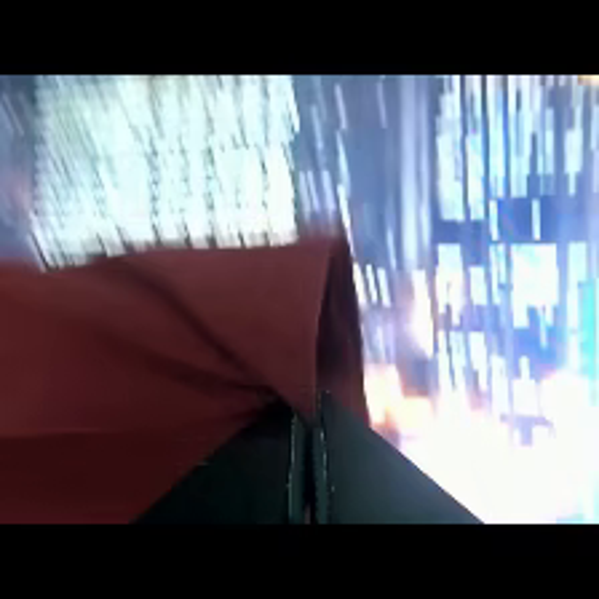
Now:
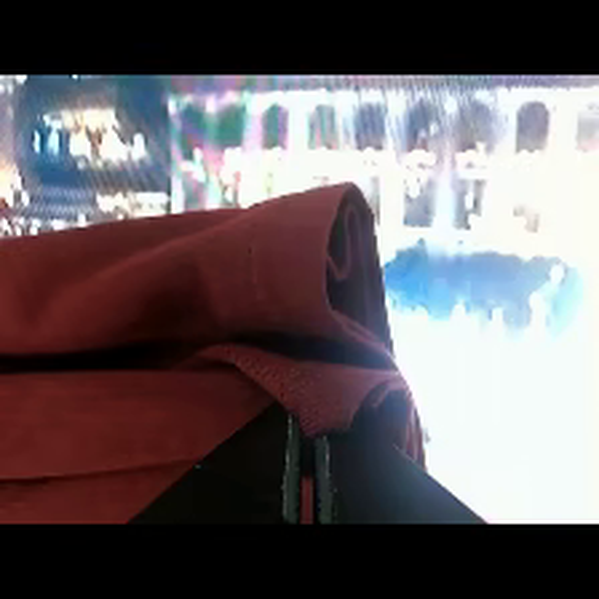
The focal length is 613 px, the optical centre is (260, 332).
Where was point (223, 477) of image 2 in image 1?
on the gripper
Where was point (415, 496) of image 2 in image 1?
on the gripper
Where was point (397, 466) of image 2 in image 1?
on the gripper
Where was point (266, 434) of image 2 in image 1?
on the gripper
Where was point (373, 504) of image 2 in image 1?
on the gripper
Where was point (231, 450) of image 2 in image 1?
on the gripper
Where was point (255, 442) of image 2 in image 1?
on the gripper
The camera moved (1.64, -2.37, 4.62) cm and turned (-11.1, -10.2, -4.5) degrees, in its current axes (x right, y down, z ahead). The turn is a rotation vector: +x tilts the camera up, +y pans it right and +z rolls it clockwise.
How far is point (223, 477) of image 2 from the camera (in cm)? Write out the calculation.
Same point in image 1: it moves with the camera, so can't triangulate
Depth by eye ≈ 11.8 cm
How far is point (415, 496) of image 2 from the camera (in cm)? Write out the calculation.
Same point in image 1: it moves with the camera, so can't triangulate
Depth by eye ≈ 11.0 cm
